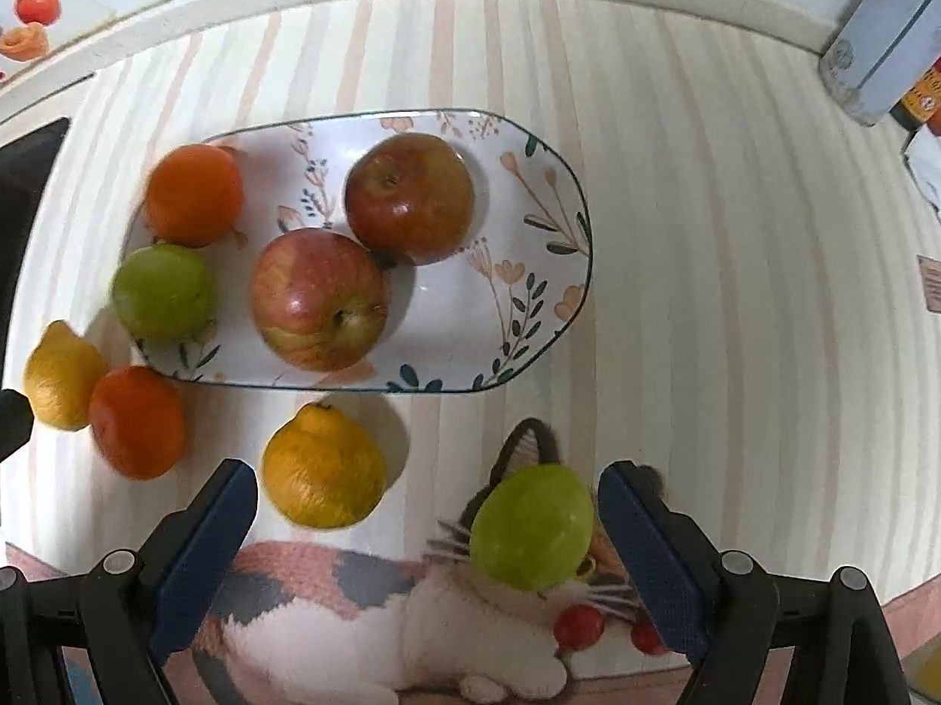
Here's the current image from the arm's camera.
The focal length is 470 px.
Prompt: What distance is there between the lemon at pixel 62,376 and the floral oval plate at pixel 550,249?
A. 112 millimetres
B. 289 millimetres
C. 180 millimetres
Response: B

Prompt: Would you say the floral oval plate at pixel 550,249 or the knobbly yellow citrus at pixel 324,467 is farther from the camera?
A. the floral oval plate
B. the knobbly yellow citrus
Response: A

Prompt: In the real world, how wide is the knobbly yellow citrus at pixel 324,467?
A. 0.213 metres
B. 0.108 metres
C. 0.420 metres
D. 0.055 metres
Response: D

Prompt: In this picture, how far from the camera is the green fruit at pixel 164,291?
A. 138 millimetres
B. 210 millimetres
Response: B

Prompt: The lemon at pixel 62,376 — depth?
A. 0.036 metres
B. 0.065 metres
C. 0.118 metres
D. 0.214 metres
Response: D

